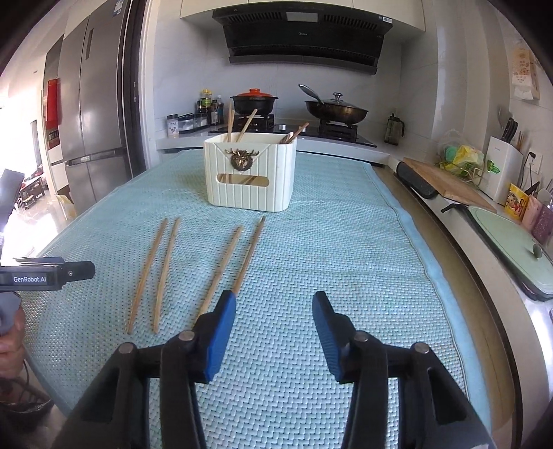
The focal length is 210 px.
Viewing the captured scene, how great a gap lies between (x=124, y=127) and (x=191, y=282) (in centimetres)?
94.7

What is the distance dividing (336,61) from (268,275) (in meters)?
1.251

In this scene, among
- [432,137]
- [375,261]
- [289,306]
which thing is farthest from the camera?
[432,137]

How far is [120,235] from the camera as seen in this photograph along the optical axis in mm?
307

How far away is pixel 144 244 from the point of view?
290mm

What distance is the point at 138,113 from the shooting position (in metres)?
0.664

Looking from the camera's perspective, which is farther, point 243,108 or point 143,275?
point 243,108

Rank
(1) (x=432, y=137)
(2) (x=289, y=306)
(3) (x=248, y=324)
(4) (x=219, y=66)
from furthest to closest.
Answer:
(4) (x=219, y=66), (1) (x=432, y=137), (2) (x=289, y=306), (3) (x=248, y=324)

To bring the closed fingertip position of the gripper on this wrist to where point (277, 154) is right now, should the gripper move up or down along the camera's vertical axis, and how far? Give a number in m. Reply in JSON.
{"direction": "up", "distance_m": 0.169}

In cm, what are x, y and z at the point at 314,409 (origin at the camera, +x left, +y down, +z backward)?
(-3.3, 13.6, -12.7)

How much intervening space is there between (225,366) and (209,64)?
1564 millimetres

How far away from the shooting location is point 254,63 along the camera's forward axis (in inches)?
38.64

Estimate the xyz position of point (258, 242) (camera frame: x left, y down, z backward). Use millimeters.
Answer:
(22, 5, -303)

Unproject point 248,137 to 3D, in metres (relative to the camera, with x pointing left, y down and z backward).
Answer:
(0.052, -0.217, -0.416)

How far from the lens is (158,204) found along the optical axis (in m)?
0.400

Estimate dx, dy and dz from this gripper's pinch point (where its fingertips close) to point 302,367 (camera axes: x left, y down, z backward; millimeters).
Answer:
(-25, 76, -31)

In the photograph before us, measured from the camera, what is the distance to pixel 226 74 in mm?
1039

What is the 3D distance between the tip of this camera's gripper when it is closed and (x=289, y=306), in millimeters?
95

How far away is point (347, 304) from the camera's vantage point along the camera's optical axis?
0.220 metres

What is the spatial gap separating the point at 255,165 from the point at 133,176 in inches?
33.97

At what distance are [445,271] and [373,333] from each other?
196 millimetres

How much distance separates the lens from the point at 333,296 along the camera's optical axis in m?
0.229

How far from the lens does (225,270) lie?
0.256 m

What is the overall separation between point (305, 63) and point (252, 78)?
0.343 metres

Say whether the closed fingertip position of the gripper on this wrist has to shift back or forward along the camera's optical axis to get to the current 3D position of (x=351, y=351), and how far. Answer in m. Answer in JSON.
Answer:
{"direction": "back", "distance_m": 0.060}

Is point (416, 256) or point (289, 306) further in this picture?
point (416, 256)
